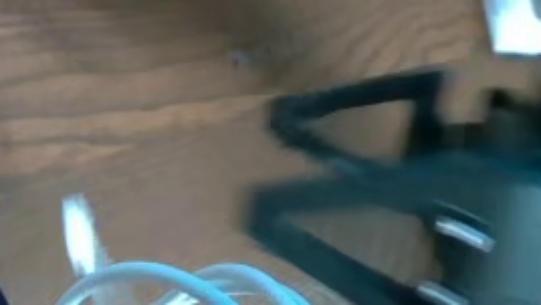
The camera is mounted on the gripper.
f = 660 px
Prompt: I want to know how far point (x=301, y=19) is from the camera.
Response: 21.8 in

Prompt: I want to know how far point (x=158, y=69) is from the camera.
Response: 17.6 in

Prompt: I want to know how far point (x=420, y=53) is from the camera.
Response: 26.5 in

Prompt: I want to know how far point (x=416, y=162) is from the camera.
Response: 7.0 in

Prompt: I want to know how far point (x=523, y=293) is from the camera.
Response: 7.2 in

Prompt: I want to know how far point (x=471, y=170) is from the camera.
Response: 6.8 in

